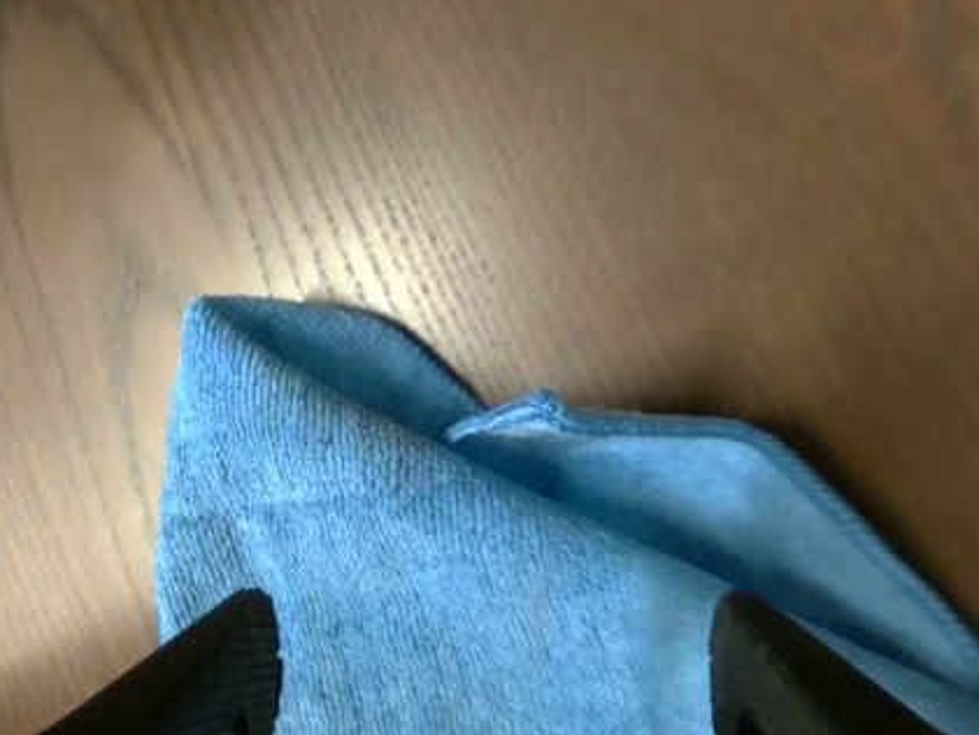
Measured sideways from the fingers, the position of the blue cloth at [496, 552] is 2 mm to the right.
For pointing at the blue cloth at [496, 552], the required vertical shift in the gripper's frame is down.
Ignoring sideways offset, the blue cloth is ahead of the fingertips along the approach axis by 68 mm.
